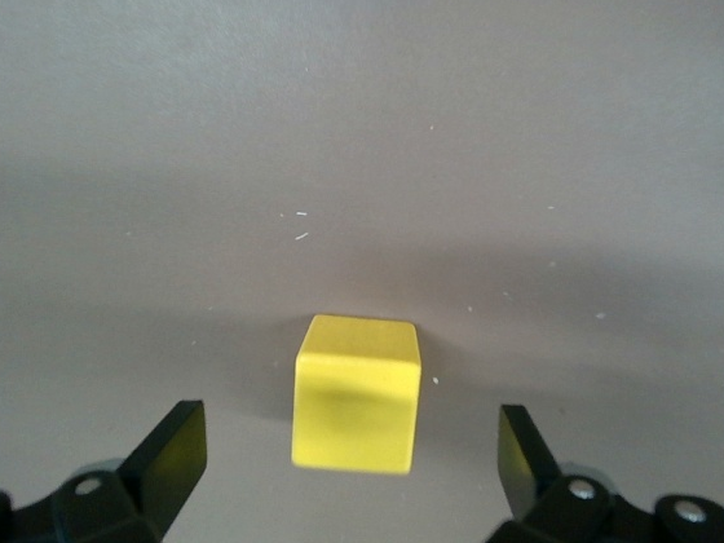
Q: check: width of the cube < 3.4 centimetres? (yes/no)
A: no
